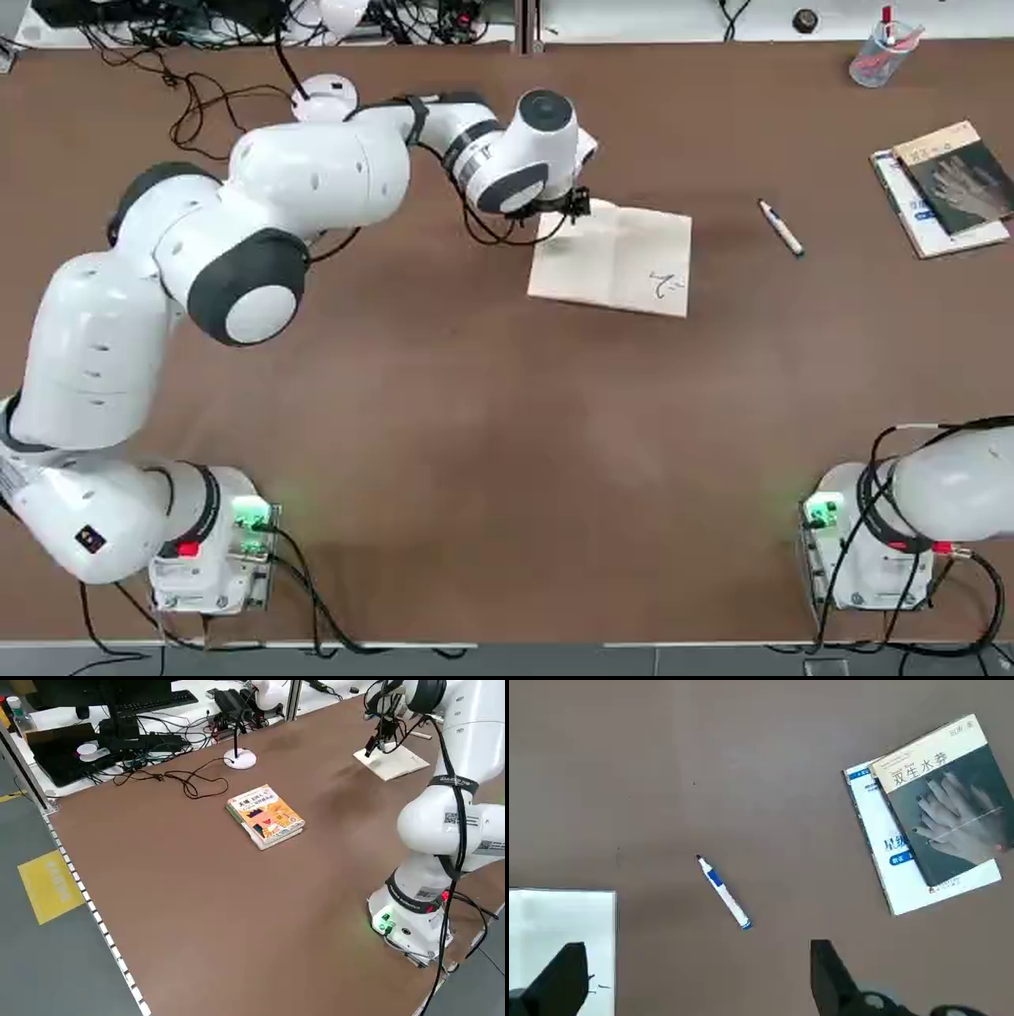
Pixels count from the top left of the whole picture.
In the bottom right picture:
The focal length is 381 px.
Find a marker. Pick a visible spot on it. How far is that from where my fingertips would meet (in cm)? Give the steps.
Where the fingertips would meet: pixel (702, 943), depth ~ 15.6 cm
Marker: pixel (724, 893), depth ~ 58.3 cm
Ahead = object depth - fingertip depth = 58.3 - 15.6 = 42.7 cm
Right of the fingertips ~ 1.0 cm
Down from the fingertips ~ 7.3 cm
Total distance = sqrt(ahead**2 + right**2 + down**2) = sqrt(42.7**2 + 1.0**2 + 7.3**2) = 43.3 cm
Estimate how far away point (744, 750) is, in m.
0.589
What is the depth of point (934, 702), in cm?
58.5
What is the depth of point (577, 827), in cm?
59.3
